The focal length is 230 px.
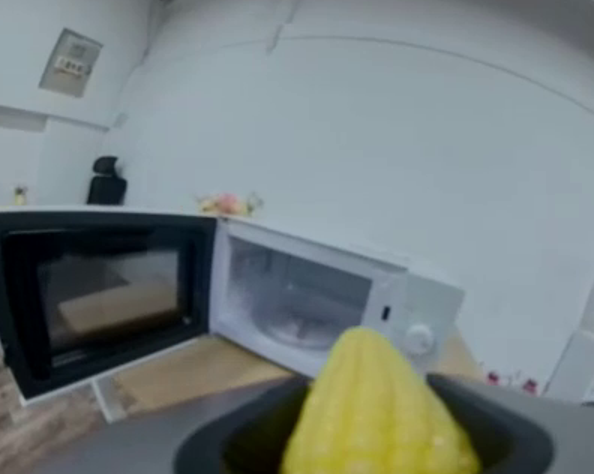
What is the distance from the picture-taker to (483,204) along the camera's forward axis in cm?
83.6

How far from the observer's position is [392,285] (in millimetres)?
286

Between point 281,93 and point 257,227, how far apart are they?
125.0cm

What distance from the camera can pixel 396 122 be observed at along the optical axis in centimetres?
102.7

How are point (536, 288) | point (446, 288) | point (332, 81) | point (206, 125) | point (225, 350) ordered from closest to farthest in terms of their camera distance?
point (446, 288) < point (225, 350) < point (536, 288) < point (332, 81) < point (206, 125)

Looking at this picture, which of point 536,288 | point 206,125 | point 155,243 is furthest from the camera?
point 206,125

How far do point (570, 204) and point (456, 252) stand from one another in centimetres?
72.5

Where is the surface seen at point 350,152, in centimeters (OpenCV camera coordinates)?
(25.6, -44.2, 112.2)

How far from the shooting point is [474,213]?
855 mm

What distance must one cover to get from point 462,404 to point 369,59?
1542 millimetres

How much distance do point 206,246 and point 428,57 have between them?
1.44 metres

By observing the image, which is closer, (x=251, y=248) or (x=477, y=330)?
(x=251, y=248)

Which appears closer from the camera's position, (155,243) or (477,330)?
(155,243)

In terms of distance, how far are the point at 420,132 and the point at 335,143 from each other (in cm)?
44.2

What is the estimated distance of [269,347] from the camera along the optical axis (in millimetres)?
398

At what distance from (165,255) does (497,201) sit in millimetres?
1252

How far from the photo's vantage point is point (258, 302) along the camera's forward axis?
54.6cm

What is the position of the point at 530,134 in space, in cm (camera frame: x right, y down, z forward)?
(113.2, -59.5, 72.5)

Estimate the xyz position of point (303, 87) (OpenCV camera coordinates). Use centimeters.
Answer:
(-0.1, -87.9, 125.4)

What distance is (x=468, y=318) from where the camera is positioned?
842mm

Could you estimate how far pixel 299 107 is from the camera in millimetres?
1257

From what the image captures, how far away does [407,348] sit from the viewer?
24.1 cm

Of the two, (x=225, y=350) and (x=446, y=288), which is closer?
(x=446, y=288)
